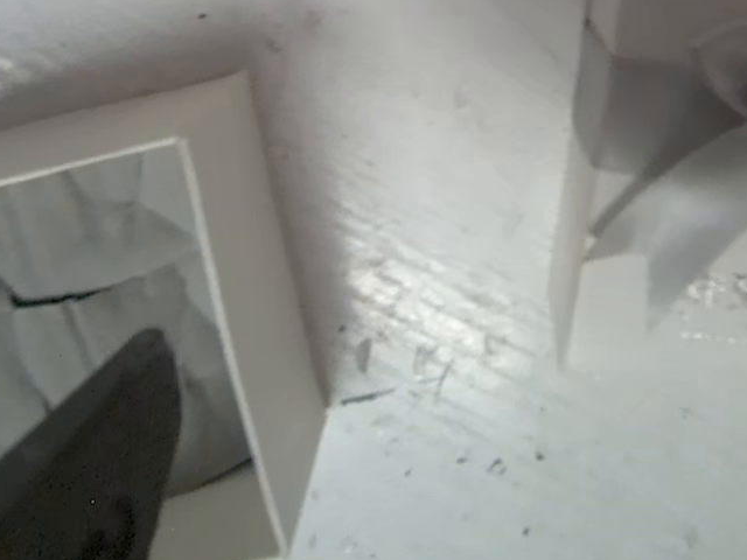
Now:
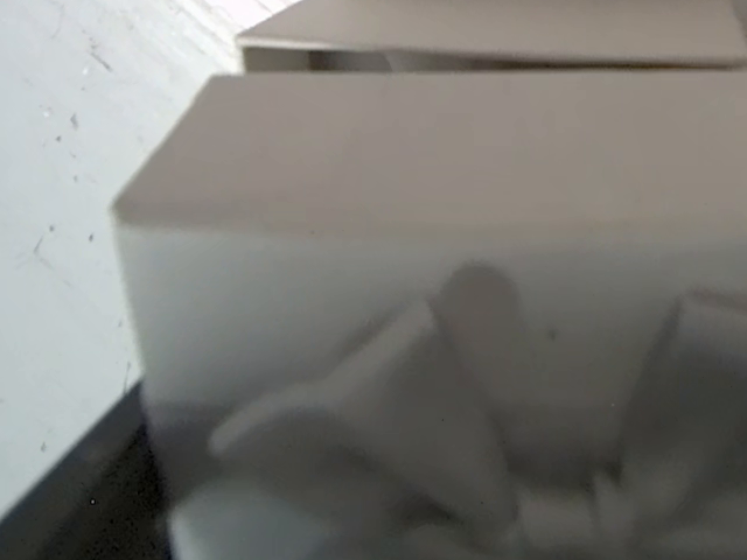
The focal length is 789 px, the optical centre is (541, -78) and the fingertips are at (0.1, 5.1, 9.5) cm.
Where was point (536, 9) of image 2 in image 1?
[72, 125]
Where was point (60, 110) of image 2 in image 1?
out of view
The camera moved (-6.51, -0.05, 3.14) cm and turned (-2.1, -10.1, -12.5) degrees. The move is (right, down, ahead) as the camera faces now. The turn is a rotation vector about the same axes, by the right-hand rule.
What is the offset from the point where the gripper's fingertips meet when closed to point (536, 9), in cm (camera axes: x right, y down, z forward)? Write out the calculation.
Match in image 1: (72, 125)
Lens distortion: small
With the camera's turn undone = (72, 125) rotated by (2.1, 10.1, 12.5) degrees = (220, -3)
Disparity in x = 220 − 536 = -316 px
Pixels from centre = 220 − 541 = -321 px
Depth = (focal length × move right − pixels from centre × move ahead) ÷ disparity = (789 × (-6.51) − (-321) × 3.14) ÷ (-316) = (-5136.39 − (-1007.94)) ÷ (-316) = -4128.45 ÷ (-316) = 13.1 cm
Right of the camera = (x − centre x) × depth ÷ focal length = (536 − 541) × 13.1 ÷ 789 = -0.1 cm
Down from the camera = (y − centre y) × depth ÷ focal length = (9 − (-78)) × 13.1 ÷ 789 = 1.4 cm
From the fingertips = (right, down, depth) − fingertips = (-0.1, 1.4, 13.1) − (0.1, 5.1, 9.5) = (-0.2, -3.7, 3.6) cm
If I closed now, would that point be between the fingertips? no
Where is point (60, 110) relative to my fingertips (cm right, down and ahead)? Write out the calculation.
Match in image 1: out of view, so can't triangulate
Depth by eye ≈ 15.4 cm
Right of the camera ≈ -9.4 cm
Down from the camera ≈ 3.4 cm
From the fingertips = (right, down, depth) − fingertips = (-9.4, 3.4, 15.4) − (0.1, 5.1, 9.5) = (-9.5, -1.7, 5.9) cm
If I closed now, would that point be between the fingertips? no
